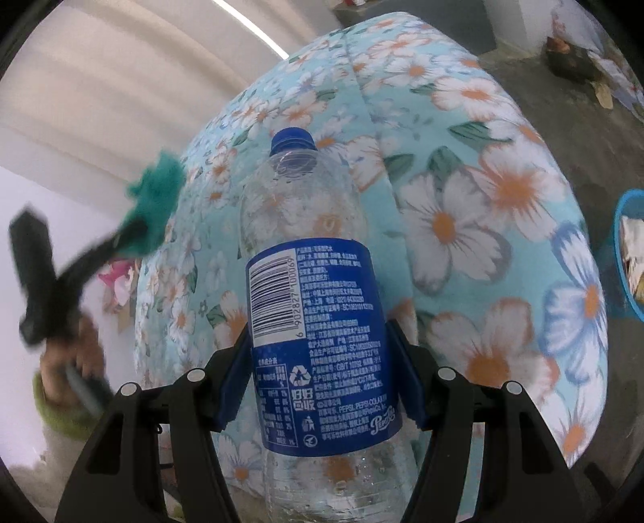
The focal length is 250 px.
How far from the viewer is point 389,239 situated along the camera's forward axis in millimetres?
141

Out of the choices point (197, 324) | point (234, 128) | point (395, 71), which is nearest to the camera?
point (395, 71)

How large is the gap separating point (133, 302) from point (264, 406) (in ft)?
4.886

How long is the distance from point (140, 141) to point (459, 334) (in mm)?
1550

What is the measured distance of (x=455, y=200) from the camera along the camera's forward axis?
12.4 cm

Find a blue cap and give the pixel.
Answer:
(293, 140)

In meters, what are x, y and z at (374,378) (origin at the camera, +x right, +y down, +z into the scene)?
(0.019, 0.038, 0.078)

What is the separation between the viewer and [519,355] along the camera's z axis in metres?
0.083

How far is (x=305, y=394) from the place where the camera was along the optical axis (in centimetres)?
7.2

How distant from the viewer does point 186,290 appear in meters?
0.274

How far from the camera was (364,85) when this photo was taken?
198 millimetres

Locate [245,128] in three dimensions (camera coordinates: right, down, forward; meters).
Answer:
(-0.111, -0.207, 0.322)

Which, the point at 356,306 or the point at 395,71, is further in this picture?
the point at 395,71

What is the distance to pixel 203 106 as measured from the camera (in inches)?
37.01

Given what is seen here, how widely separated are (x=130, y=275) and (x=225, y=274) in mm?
1362

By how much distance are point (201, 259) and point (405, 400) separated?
0.862ft

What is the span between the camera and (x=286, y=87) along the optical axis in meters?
0.292

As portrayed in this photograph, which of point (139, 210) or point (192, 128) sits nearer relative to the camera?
point (139, 210)
